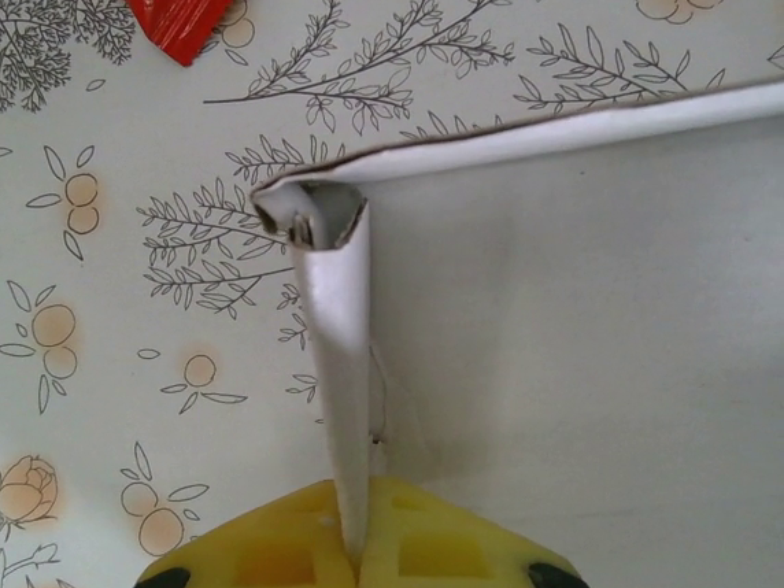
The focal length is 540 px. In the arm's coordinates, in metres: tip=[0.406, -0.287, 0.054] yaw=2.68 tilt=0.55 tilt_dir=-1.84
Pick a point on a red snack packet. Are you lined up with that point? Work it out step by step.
Red snack packet: pixel (178, 14)
Spot straight below the gripper: (374, 470)
Error right in the image ≈ -0.047 m
Error up in the image ≈ 0.112 m
Image right, in the arm's axes = (cos(yaw), sin(yaw)) = (cos(2.68), sin(2.68)) = (-0.895, 0.445)
Image up, in the arm's axes = (-sin(yaw), cos(yaw)) = (-0.445, -0.895)
Move = error right × image right + error up × image up = -0.047 × (-0.895, 0.445) + 0.112 × (-0.445, -0.895) = (-0.008, -0.121) m
New position = tip + move = (0.406, -0.287) + (-0.008, -0.121) = (0.398, -0.408) m
Distance to move = √((-0.008)² + (-0.121)²) = 0.121 m
Lined up (within 0.02 m)? 0.121 ≥ 0.02, so no
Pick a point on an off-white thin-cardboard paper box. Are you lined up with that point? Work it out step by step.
Off-white thin-cardboard paper box: pixel (559, 361)
Spot straight below the gripper: (374, 470)
Error right in the image ≈ 0.042 m
Error up in the image ≈ 0.024 m
Image right, in the arm's axes = (cos(yaw), sin(yaw)) = (cos(2.68), sin(2.68)) = (-0.895, 0.445)
Image up, in the arm's axes = (-sin(yaw), cos(yaw)) = (-0.445, -0.895)
Move = error right × image right + error up × image up = 0.042 × (-0.895, 0.445) + 0.024 × (-0.445, -0.895) = (-0.048, -0.003) m
New position = tip + move = (0.406, -0.287) + (-0.048, -0.003) = (0.358, -0.290) m
Distance to move = √((-0.048)² + (-0.003)²) = 0.048 m
Lined up (within 0.02 m)? 0.048 ≥ 0.02, so no
